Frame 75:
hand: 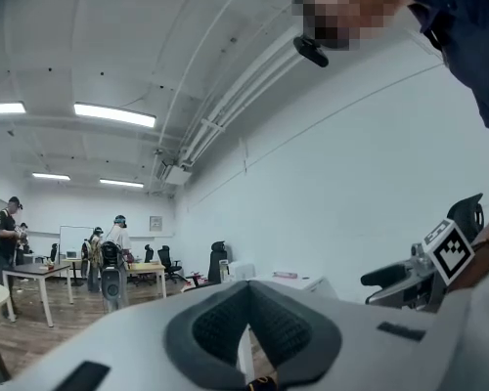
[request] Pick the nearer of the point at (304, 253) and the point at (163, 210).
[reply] point at (304, 253)
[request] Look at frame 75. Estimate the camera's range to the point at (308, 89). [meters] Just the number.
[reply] 1.40
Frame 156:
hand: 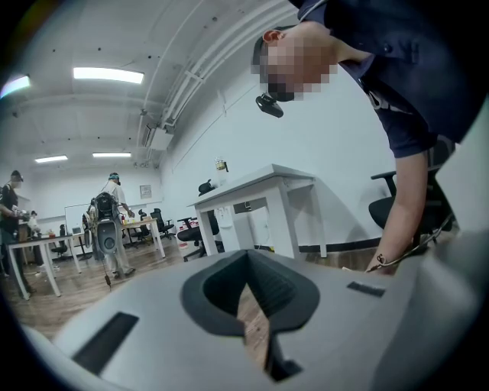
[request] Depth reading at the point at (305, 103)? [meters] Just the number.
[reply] 0.90
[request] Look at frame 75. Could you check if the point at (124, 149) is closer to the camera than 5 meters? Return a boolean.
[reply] True
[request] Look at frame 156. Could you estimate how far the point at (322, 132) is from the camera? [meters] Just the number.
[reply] 0.87
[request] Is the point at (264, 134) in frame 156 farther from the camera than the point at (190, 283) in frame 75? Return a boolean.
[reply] False
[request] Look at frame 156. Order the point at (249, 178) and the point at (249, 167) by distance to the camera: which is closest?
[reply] point at (249, 178)
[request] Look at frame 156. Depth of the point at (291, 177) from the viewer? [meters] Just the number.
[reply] 0.40
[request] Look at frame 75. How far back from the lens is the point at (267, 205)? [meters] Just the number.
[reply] 1.70
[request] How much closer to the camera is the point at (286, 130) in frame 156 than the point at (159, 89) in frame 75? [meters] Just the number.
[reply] 0.98
